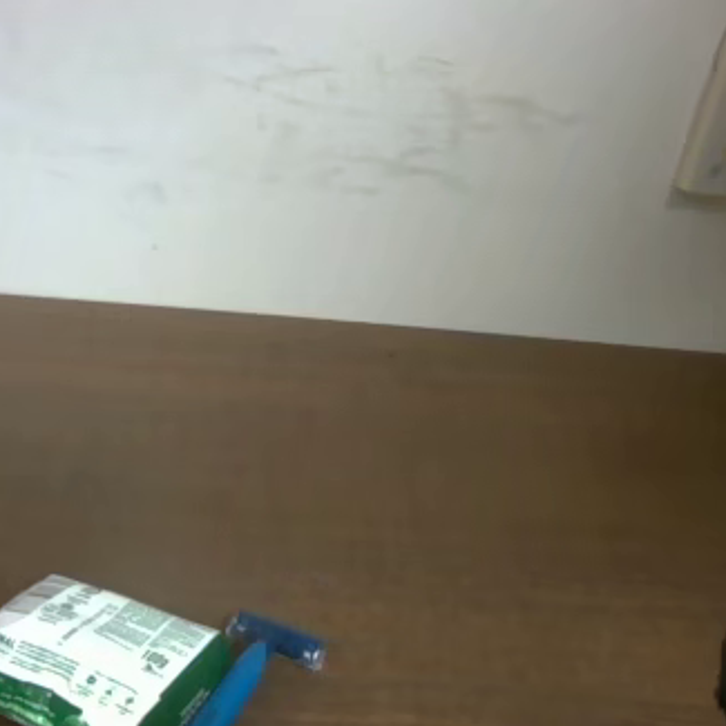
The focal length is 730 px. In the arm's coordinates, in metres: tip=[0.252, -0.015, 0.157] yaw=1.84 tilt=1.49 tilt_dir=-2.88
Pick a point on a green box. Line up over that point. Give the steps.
Green box: pixel (97, 657)
Where the gripper would land: below the picture
Offset right in the picture ≈ -0.065 m
Offset up in the picture ≈ 0.109 m
Picture right, in the arm's axes = (cos(yaw), sin(yaw)) = (cos(1.84), sin(1.84)) = (-0.266, 0.964)
Picture up, in the arm's axes = (-sin(yaw), cos(yaw)) = (-0.964, -0.266)
Move = offset right · picture right + offset up · picture up = -0.065 · (-0.266, 0.964) + 0.109 · (-0.964, -0.266) = (-0.088, -0.092) m
Goal = tip + move = (0.252, -0.015) + (-0.088, -0.092) = (0.164, -0.107) m
Length of the move = √((-0.088)² + (-0.092)²) = 0.127 m
Lined up already (within 0.02 m)? 0.127 ≥ 0.02, so no
